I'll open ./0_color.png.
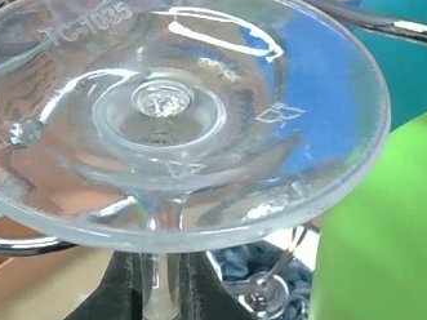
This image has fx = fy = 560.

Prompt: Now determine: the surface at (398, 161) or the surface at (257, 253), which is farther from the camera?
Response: My answer is the surface at (257, 253).

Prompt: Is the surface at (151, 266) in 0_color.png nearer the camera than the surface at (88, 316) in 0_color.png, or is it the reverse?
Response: The surface at (88, 316) in 0_color.png.

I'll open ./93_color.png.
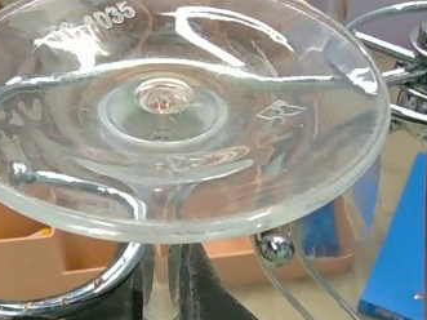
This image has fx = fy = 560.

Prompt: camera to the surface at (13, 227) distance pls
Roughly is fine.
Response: About 18 inches from the camera.

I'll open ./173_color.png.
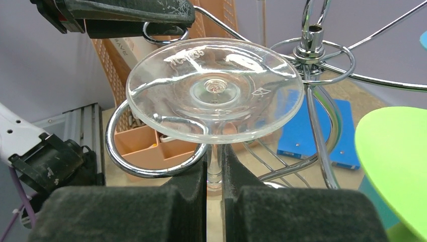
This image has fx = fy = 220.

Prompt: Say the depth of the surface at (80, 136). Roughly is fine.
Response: 22 inches, roughly.

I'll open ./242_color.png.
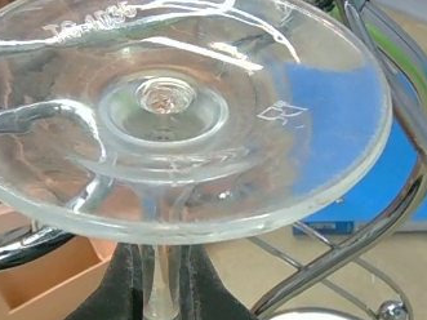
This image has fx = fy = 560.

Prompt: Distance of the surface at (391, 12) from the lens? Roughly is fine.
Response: It's about 29 inches away.

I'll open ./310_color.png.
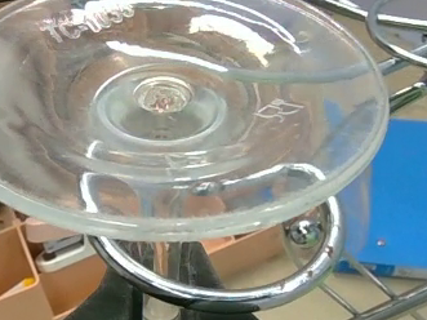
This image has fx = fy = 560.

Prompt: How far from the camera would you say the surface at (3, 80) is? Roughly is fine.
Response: 4 inches, roughly.

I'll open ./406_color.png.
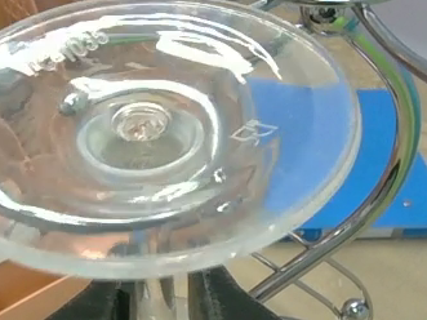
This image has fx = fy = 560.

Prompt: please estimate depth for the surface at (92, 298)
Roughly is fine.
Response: Depth: 4 inches.

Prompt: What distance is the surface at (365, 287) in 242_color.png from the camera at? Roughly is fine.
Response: Looks like 17 inches.

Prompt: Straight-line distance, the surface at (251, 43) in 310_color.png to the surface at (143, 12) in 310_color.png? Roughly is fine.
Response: They're about 1 inch apart.

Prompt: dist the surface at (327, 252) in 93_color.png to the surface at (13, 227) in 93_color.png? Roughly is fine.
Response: Roughly 11 inches.

